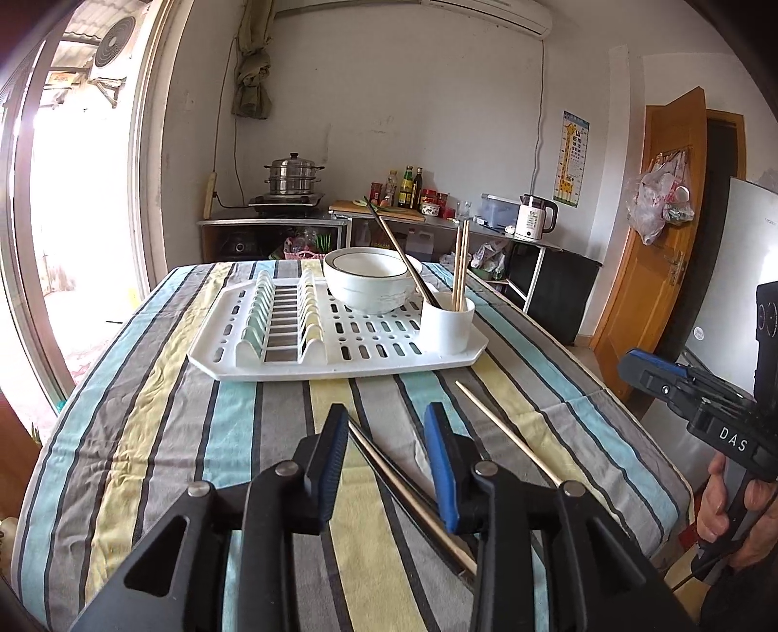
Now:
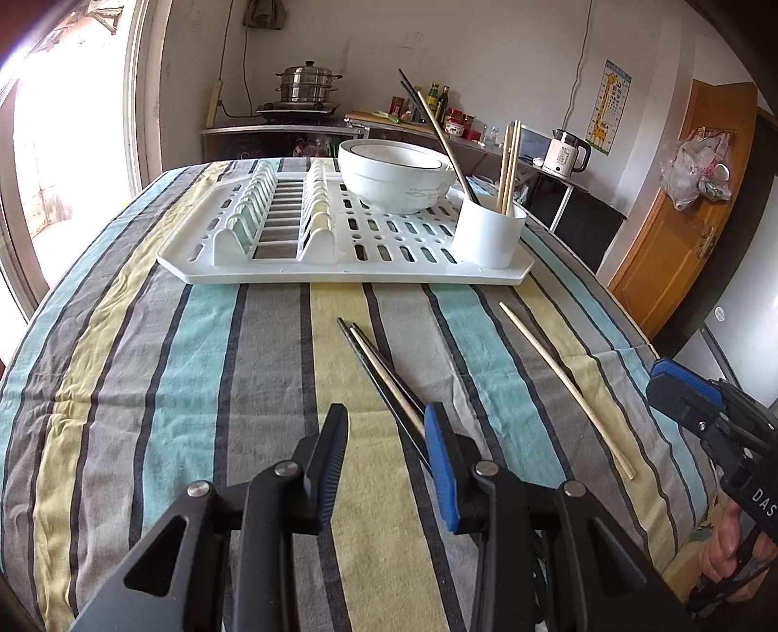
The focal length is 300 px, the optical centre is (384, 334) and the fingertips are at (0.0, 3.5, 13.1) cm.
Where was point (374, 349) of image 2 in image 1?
[358, 426]
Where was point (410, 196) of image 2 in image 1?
[382, 301]
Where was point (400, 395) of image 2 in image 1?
[378, 457]
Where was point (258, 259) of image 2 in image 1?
[269, 362]
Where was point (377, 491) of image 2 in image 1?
[362, 516]
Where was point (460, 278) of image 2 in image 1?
[423, 366]
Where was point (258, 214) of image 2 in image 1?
[263, 321]
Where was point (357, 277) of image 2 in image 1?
[344, 374]
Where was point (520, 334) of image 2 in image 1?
[472, 404]
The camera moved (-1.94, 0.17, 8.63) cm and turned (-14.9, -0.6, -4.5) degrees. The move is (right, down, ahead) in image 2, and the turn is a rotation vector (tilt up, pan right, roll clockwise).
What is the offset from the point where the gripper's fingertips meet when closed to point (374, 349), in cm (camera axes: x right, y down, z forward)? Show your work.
Match in image 1: (358, 426)
Lens distortion: too large to triangulate
Estimated depth: about 19.9 cm
Right of the camera = (x - centre x) * depth / focal length = (374 - 384) * 19.9 / 300 = -0.7 cm
Down from the camera = (y - centre y) * depth / focal length = (349 - 334) * 19.9 / 300 = 1.0 cm
Offset = (right, down, depth) - fingertips = (-0.7, 1.0, 19.9) - (0.0, 3.5, 13.1) = (-0.7, -2.5, 6.8) cm
Is that point where the fingertips would close? no
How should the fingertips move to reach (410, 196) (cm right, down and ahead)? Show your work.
Match in image 1: (382, 301)
Lens distortion: too large to triangulate
Estimated depth: about 31.1 cm
Right of the camera: about 2.9 cm
Down from the camera: about -15.5 cm
Offset = (right, down, depth) - fingertips = (2.9, -15.5, 31.1) - (0.0, 3.5, 13.1) = (2.9, -19.0, 18.0) cm
Is that point where the fingertips would close? no
